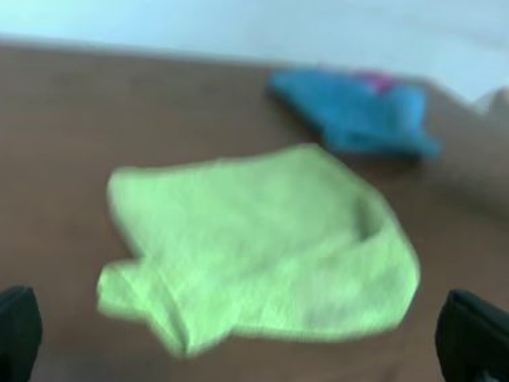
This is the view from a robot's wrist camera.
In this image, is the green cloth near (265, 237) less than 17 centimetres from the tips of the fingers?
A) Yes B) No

B) No

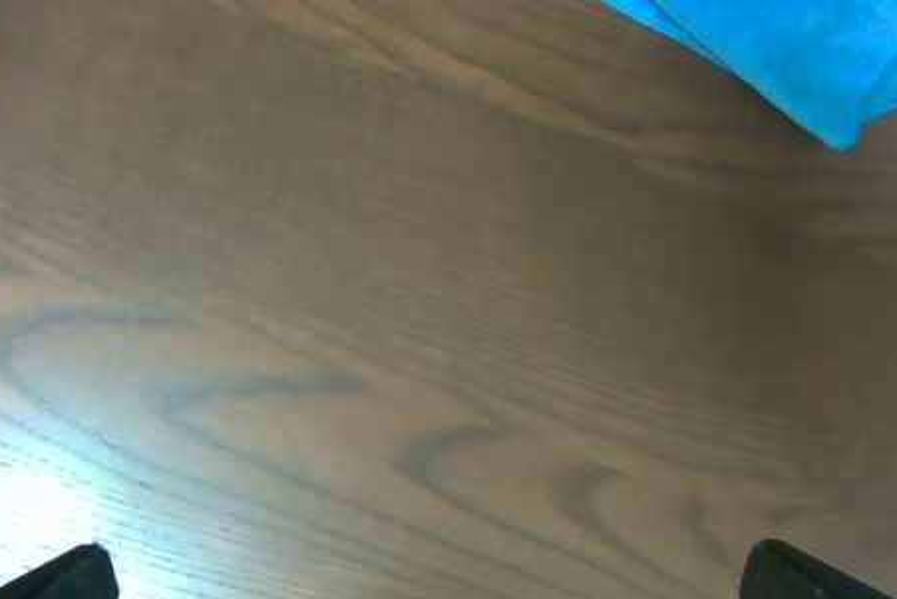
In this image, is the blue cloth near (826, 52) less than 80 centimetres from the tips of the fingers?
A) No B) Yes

B) Yes

